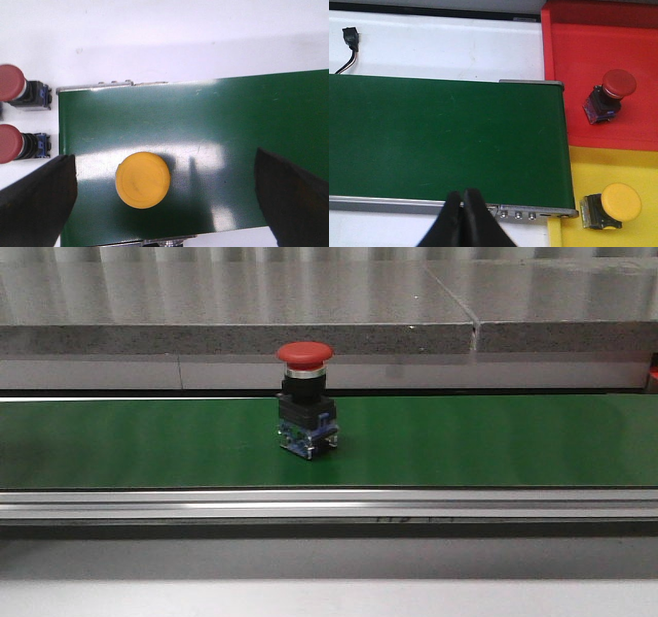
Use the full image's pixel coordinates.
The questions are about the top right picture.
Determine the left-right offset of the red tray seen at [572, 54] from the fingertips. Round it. Right by 17 cm
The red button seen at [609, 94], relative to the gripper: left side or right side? Right
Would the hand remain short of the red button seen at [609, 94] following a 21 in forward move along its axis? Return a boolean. False
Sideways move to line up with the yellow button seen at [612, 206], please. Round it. Right by 14 cm
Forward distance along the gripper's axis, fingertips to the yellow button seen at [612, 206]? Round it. 15 cm
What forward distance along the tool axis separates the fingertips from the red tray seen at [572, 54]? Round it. 39 cm
